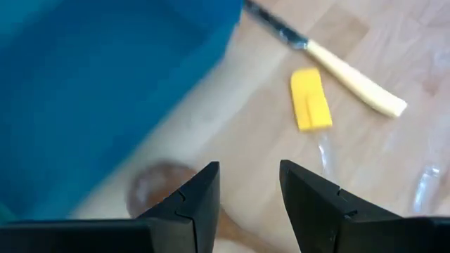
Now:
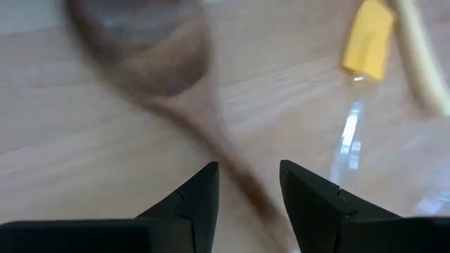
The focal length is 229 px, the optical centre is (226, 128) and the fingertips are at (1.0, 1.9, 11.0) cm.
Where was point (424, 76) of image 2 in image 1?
[366, 96]
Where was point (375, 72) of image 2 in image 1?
[325, 120]
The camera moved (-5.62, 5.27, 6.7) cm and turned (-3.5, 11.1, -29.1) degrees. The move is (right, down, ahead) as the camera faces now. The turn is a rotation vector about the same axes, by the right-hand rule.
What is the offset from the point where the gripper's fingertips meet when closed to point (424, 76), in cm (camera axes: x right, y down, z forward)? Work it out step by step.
Match in image 1: (366, 96)
Lens distortion: small
Without the rotation = (366, 96) rotated by (3.5, -11.1, 29.1) degrees = (314, 141)
Parallax in x = 314 - 424 = -110 px
Pixels from centre = 314 - 226 = 88 px
Depth = (focal length × move right - pixels from centre × move ahead) / parallax = (229 × (-5.62) - 88 × 6.7) / (-110) = (-1286.98 - 589.6) / (-110) = -1876.58 / (-110) = 17.1 cm
Right of the camera ≈ 15.0 cm
Down from the camera ≈ -4.0 cm
From the fingertips = (right, down, depth) - fingertips = (15.0, -4.0, 17.1) - (1.0, 1.9, 11.0) = (14.0, -5.9, 6.1) cm
Would the fingertips close on that exact spot? no
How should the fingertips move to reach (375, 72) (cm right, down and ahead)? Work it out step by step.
Match in image 1: (325, 120)
Lens distortion: small
Without the rotation = (325, 120) rotated by (3.5, -11.1, 29.1) degrees = (273, 143)
Parallax in x = 273 - 375 = -102 px
Pixels from centre = 273 - 226 = 47 px
Depth = (focal length × move right - pixels from centre × move ahead) / parallax = (229 × (-5.62) - 47 × 6.7) / (-102) = (-1286.98 - 314.9) / (-102) = -1601.88 / (-102) = 15.7 cm
Right of the camera ≈ 10.4 cm
Down from the camera ≈ -3.9 cm
From the fingertips = (right, down, depth) - fingertips = (10.4, -3.9, 15.7) - (1.0, 1.9, 11.0) = (9.4, -5.8, 4.7) cm
Would the fingertips close on that exact spot? no
